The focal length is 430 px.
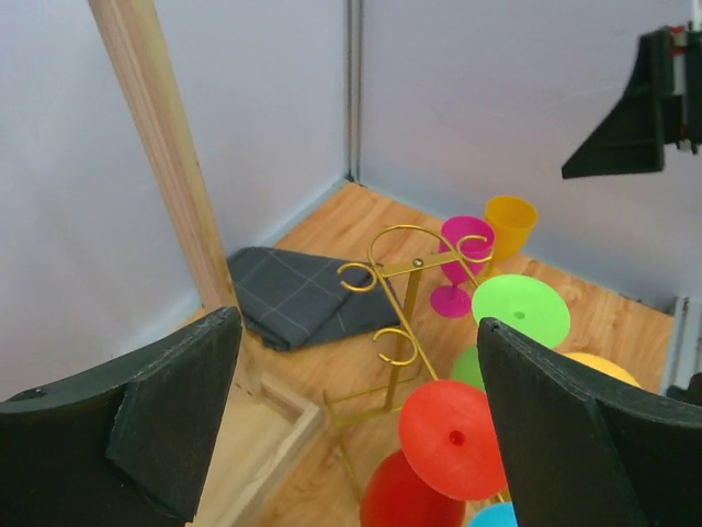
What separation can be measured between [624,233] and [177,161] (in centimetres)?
77.0

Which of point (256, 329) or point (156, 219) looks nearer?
point (156, 219)

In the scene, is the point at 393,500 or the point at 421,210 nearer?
the point at 393,500

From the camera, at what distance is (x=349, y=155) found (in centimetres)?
102.3

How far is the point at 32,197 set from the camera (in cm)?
48.9

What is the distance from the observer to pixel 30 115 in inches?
17.86

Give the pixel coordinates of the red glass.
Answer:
(455, 440)

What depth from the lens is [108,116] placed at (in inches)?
20.52

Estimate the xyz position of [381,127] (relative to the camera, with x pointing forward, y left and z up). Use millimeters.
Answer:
(946, -52, 308)

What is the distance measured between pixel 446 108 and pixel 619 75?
293mm

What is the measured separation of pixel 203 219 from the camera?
378 millimetres

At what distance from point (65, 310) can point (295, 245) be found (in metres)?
0.41

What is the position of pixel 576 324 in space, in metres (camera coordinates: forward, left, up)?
(0.741, -0.381, -0.099)

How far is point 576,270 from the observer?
88.2cm

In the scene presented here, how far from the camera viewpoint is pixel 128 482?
0.259 ft

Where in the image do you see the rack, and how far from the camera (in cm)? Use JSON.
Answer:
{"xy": [411, 298], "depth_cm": 40.9}

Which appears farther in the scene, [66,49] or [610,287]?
[610,287]

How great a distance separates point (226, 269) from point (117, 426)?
14.67 inches

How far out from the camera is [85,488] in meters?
0.07
